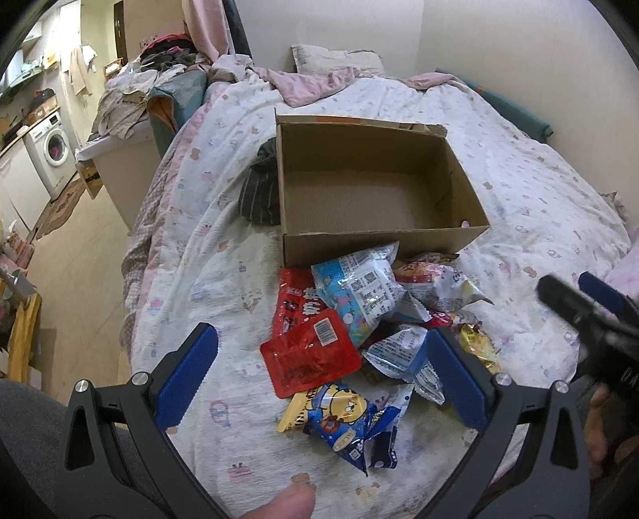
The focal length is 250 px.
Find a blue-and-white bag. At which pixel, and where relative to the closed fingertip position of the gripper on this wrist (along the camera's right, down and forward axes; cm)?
(360,292), offset (3.5, -0.2, 9.1)

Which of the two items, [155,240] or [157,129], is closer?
[155,240]

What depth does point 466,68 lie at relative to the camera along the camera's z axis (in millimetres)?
987

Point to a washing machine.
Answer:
(52,147)

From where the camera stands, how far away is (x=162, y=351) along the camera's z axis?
226 millimetres

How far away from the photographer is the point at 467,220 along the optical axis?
13.10 inches

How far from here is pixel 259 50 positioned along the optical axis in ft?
3.635

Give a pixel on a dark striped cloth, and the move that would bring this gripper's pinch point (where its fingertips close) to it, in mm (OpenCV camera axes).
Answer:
(259, 191), offset (-94, -133, 230)

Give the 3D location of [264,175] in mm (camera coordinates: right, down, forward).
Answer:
(-90, -128, 371)

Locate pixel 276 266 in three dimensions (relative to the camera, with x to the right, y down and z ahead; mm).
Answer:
(-59, 13, 318)

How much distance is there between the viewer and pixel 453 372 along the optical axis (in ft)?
0.255

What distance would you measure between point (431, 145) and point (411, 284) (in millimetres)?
276

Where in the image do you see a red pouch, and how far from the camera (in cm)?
[311, 355], 21.8 cm

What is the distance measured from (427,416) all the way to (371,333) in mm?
116

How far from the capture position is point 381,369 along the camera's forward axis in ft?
0.677

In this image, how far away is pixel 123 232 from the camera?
3.155ft

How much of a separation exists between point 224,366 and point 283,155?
1.003 ft

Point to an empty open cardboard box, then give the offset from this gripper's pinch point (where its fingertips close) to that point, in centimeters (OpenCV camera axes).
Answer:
[371,195], offset (8.4, -13.7, 26.7)

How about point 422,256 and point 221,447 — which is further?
point 422,256

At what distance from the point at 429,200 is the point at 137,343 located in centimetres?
50.2

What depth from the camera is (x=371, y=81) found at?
2.815 ft

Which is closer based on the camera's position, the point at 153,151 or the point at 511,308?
the point at 511,308

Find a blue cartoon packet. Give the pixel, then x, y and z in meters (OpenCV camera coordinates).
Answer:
(343,422), at (0.019, 0.143, 0.175)
